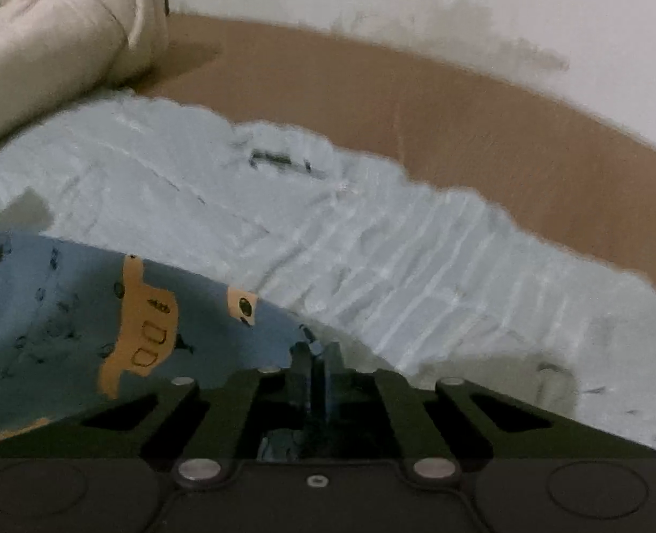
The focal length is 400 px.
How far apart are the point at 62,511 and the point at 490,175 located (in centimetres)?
56.9

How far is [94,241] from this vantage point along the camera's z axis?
0.304m

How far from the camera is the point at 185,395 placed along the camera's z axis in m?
0.080

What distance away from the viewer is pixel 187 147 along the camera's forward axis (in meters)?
0.412

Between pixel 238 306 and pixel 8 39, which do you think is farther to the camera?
pixel 8 39

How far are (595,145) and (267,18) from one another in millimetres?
1102

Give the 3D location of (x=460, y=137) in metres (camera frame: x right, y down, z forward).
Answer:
(0.211, -0.203, 0.590)

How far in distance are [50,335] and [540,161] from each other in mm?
659

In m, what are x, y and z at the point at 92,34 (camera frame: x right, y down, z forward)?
(-0.408, -0.404, 0.524)

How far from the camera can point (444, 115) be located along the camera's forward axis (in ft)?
2.136

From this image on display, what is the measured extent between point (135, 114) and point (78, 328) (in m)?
0.422

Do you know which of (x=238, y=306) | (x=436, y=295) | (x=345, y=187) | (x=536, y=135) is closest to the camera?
(x=238, y=306)

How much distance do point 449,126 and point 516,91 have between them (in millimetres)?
351

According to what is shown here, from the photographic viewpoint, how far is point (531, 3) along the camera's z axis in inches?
28.47

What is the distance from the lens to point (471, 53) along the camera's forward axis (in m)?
0.901

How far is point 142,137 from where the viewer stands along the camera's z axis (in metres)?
0.433

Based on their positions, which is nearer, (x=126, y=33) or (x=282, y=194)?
(x=282, y=194)

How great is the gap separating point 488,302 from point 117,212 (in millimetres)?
320

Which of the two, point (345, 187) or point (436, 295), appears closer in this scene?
point (436, 295)

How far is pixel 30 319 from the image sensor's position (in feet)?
0.665

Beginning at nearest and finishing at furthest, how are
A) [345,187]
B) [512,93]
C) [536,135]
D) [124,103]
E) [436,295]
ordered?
[436,295] < [345,187] < [124,103] < [536,135] < [512,93]

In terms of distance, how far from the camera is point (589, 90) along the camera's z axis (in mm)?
765

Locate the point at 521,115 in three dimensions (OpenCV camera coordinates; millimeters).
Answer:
(389, -300, 695)
